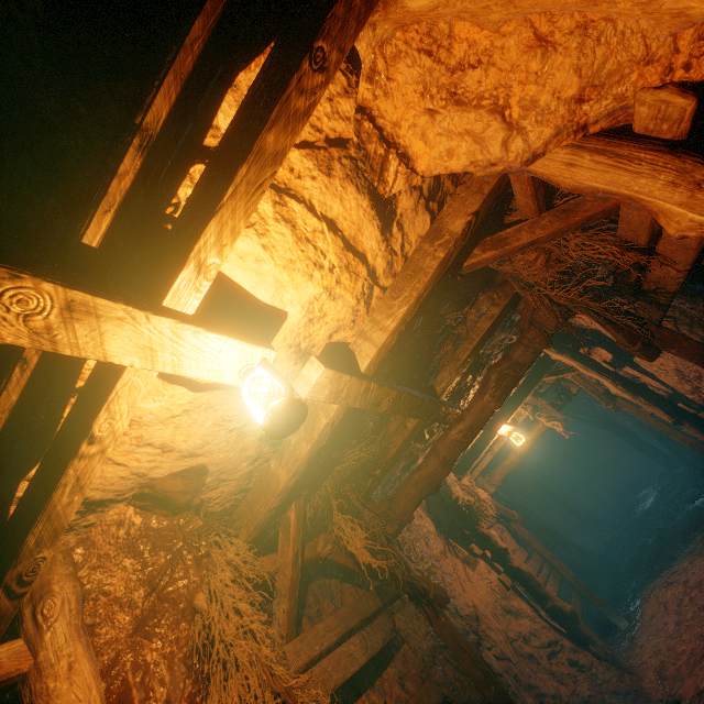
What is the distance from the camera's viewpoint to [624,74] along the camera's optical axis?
1.64 metres

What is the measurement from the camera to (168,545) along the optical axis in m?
2.92

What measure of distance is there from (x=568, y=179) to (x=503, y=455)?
1309 cm

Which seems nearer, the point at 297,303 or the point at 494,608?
the point at 297,303

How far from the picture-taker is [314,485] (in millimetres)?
4043

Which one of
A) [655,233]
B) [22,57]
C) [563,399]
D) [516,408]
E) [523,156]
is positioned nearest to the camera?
[22,57]

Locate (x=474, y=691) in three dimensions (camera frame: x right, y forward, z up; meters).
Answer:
(1.40, 4.00, -3.86)

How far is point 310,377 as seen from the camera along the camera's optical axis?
248 cm

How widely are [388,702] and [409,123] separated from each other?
5274 millimetres

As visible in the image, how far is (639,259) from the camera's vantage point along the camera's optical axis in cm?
263

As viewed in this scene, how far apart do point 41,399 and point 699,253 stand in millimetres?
3989

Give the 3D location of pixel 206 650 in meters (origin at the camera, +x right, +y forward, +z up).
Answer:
(-1.07, 2.59, -2.19)

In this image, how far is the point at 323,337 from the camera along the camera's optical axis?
2.89 metres

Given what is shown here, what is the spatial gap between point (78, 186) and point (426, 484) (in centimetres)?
480

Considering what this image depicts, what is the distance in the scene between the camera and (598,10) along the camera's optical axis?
121 cm

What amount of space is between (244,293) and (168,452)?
1359 mm

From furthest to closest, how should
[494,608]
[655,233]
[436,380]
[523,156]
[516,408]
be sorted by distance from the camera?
[516,408] → [494,608] → [436,380] → [655,233] → [523,156]

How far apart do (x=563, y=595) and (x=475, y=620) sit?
20.1 feet

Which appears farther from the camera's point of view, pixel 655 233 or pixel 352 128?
pixel 655 233

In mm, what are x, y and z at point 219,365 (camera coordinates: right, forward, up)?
(-702, 1865, -73)

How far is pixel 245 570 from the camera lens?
3043 mm

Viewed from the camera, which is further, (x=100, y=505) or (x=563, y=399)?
(x=563, y=399)

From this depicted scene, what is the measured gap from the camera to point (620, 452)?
19.6m
